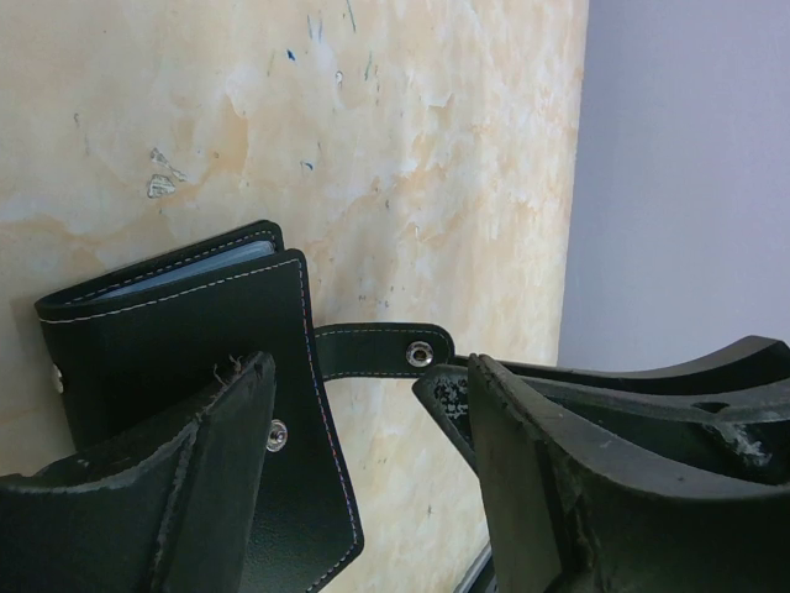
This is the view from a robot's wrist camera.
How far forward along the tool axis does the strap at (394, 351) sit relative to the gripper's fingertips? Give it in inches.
0.8 inches.
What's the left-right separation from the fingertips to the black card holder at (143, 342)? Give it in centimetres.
Left 5.0 centimetres.
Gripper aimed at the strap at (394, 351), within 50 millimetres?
Yes.
